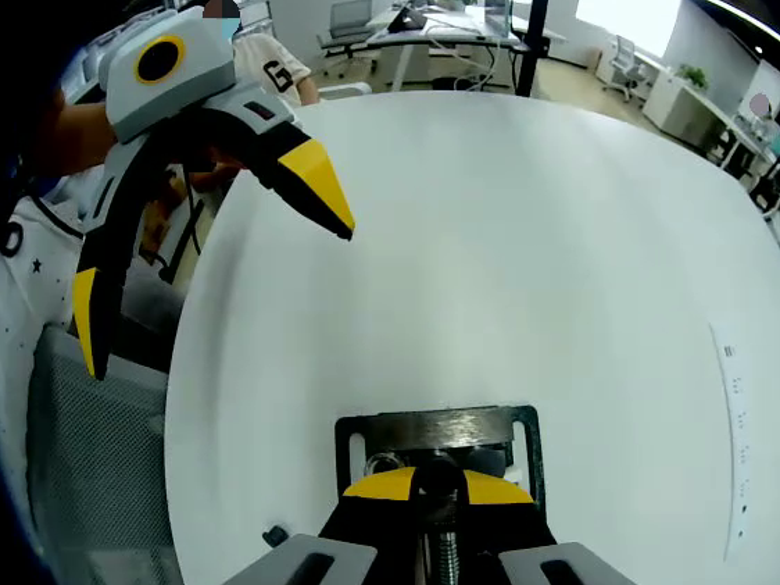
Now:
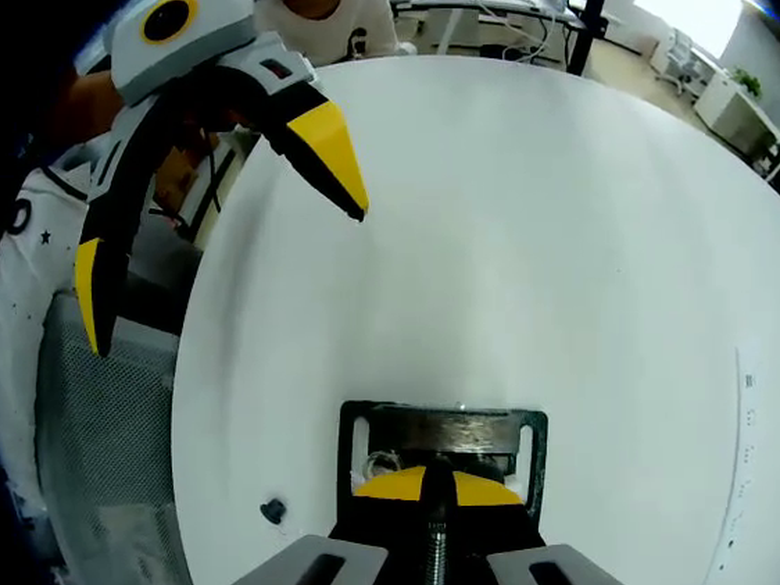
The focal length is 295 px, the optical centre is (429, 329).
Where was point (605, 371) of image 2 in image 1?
[586, 361]
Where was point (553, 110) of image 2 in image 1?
[508, 131]
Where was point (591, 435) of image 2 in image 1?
[583, 423]
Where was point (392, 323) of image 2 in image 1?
[376, 339]
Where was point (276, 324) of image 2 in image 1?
[264, 351]
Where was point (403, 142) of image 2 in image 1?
[371, 173]
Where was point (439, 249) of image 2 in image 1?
[414, 267]
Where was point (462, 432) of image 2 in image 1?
[457, 427]
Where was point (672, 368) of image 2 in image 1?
[651, 351]
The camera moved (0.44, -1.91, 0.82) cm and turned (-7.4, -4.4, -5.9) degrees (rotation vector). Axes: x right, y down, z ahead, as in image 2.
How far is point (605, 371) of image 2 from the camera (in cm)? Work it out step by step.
Same point in image 1: (586, 361)
Lens distortion: too large to triangulate
Depth by eye ≈ 19.2 cm
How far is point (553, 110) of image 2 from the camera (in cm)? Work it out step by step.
Same point in image 1: (508, 131)
Lens distortion: too large to triangulate
Depth by eye ≈ 27.1 cm
